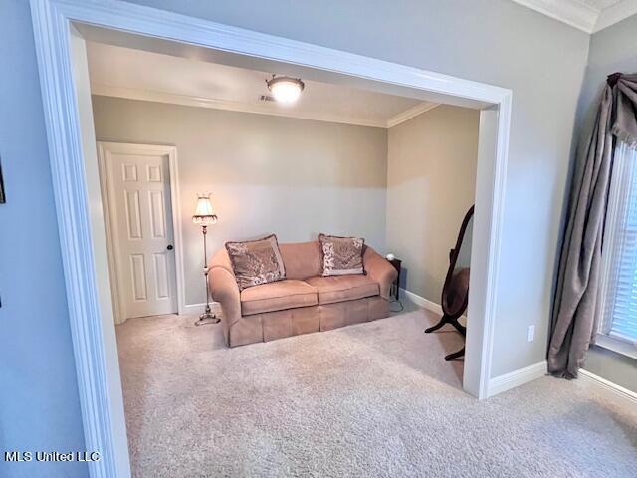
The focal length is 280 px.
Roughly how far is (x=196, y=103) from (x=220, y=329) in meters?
2.64

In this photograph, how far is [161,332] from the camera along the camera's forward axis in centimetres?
304

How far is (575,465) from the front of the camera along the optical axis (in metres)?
1.48

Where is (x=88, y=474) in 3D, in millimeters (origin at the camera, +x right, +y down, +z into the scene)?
(-943, 963, 1140)

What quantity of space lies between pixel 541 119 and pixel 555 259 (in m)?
1.05

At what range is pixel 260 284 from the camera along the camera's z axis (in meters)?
3.10

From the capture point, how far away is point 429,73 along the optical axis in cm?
152

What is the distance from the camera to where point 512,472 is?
1.44 meters

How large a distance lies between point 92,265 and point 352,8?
1.60 metres

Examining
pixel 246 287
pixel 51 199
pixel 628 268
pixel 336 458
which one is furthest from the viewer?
pixel 246 287

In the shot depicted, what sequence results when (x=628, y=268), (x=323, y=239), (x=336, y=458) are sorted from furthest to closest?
(x=323, y=239)
(x=628, y=268)
(x=336, y=458)

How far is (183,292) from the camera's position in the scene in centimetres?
349

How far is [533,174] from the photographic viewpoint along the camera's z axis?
193 cm

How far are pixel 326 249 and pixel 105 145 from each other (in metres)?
2.76

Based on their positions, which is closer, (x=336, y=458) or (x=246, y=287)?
(x=336, y=458)

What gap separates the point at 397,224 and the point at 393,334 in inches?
70.6

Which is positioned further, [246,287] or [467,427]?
[246,287]

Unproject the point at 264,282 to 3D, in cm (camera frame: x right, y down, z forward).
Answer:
(-61, 49, 315)

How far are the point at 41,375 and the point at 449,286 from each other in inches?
116

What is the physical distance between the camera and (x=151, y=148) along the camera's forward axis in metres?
3.19

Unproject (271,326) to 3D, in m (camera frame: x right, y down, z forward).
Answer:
(-0.49, 0.90, 2.87)

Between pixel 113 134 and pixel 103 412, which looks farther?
pixel 113 134

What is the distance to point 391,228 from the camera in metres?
4.35
